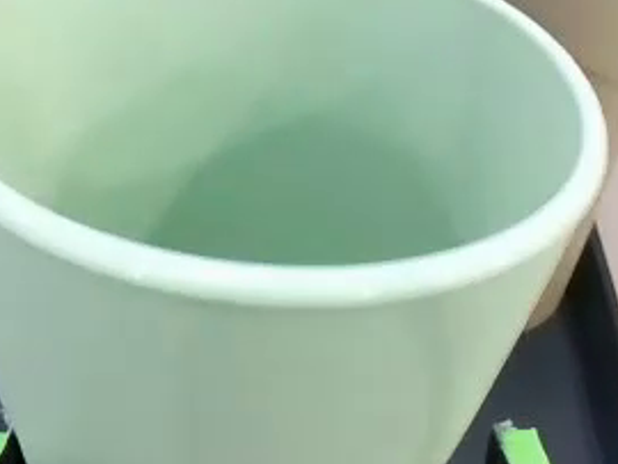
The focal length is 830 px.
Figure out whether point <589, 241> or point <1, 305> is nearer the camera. Point <1, 305>
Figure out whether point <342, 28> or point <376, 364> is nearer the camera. Point <376, 364>
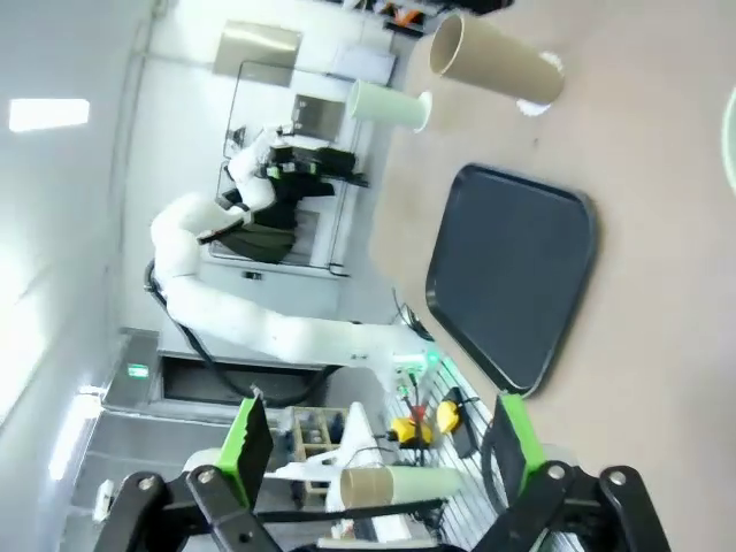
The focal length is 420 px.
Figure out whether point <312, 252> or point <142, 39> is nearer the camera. Point <142, 39>
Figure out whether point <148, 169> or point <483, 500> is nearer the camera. Point <483, 500>
